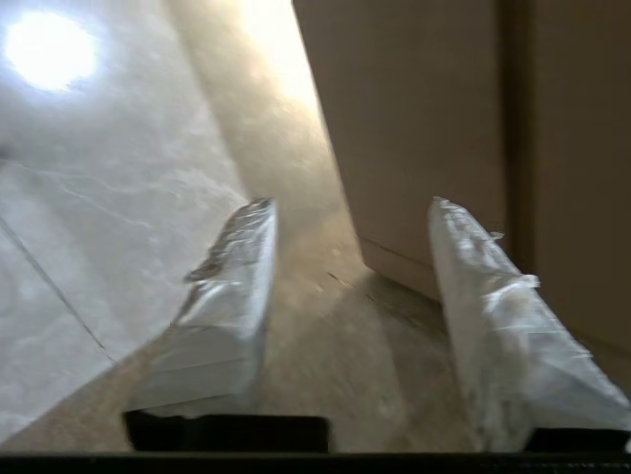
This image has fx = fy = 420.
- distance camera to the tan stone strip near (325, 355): 58.6 cm
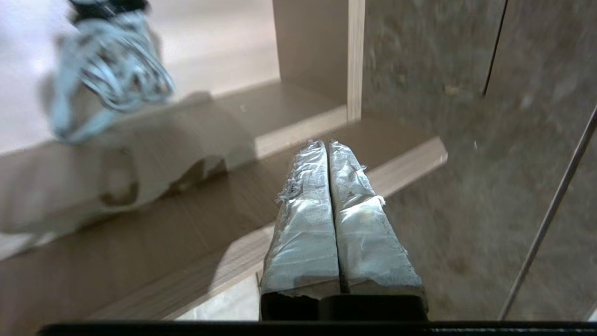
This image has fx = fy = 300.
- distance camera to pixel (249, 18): 29.8 cm
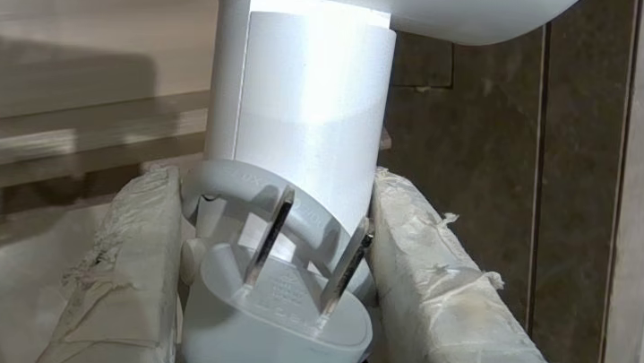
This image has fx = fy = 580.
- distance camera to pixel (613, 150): 37.7 cm
